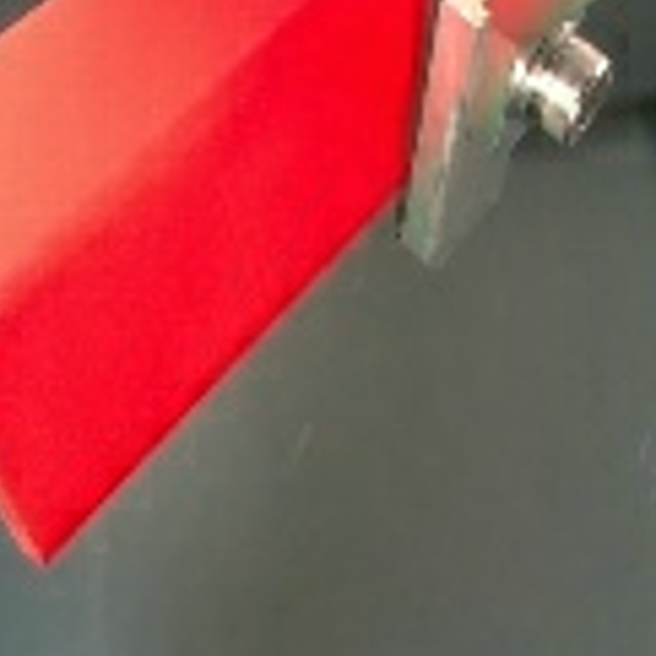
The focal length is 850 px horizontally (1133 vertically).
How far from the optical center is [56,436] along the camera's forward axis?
0.103 m

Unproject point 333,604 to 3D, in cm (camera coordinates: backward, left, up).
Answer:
(-28.1, -0.1, -6.7)

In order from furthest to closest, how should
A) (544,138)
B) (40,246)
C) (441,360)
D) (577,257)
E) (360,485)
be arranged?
1. (544,138)
2. (577,257)
3. (441,360)
4. (360,485)
5. (40,246)

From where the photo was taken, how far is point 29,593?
0.893 ft

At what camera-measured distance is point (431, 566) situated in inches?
11.36

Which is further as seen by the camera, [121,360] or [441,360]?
[441,360]

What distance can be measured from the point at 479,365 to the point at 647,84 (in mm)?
125

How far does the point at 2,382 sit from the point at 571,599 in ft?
0.771

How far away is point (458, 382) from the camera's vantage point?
316 mm

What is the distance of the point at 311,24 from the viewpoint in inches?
4.42

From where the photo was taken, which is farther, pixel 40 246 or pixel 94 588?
pixel 94 588

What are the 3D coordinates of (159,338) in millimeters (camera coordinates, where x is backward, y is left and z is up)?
(-110, 22, -1)

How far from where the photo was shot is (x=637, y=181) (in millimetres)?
359

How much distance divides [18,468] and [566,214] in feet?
0.940

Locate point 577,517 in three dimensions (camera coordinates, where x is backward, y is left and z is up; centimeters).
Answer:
(-30.0, -8.5, -4.8)

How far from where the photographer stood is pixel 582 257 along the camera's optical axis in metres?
0.342

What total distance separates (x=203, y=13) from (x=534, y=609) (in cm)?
21.9

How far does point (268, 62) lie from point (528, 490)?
0.219 metres

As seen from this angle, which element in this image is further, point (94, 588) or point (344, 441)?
point (344, 441)

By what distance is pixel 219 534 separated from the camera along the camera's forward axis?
0.286 m

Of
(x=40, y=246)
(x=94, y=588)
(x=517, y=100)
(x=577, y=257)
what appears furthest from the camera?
(x=577, y=257)

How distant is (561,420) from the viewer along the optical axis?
0.314 m

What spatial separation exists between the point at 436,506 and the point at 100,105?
0.706ft
